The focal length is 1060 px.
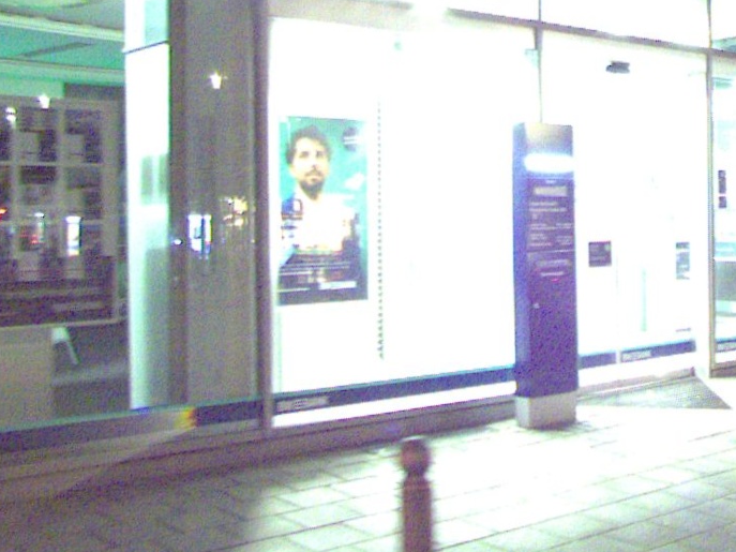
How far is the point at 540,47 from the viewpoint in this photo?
7.43 metres

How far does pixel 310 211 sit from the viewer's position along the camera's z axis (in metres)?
6.93

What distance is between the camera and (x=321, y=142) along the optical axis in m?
6.96

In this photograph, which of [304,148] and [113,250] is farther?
[304,148]

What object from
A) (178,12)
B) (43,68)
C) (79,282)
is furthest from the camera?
(43,68)

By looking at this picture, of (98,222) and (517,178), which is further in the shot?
(517,178)

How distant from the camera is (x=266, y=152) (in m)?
6.17

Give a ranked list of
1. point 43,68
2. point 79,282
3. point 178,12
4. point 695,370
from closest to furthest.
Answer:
point 79,282 < point 178,12 < point 695,370 < point 43,68

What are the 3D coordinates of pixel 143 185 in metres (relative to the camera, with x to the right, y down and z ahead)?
(-1.46, -0.58, 7.24)

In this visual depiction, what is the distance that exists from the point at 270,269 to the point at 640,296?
23.0 feet

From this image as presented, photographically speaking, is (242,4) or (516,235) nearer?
(242,4)

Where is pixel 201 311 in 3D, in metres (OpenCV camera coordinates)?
(-0.97, 0.20, 6.58)

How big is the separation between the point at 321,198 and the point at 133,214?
1315 mm

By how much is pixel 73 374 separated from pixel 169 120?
3.88 metres

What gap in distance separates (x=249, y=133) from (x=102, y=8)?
17.6 feet

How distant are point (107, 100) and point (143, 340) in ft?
5.65

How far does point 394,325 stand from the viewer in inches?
412

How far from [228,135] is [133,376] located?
6.45 ft

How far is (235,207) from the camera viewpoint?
20.8 ft

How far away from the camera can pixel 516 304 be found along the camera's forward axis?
6.99 metres

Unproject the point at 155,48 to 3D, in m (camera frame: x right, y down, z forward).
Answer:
(-1.35, -1.41, 6.99)

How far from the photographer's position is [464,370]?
10.4m

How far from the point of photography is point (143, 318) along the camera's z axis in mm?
7268
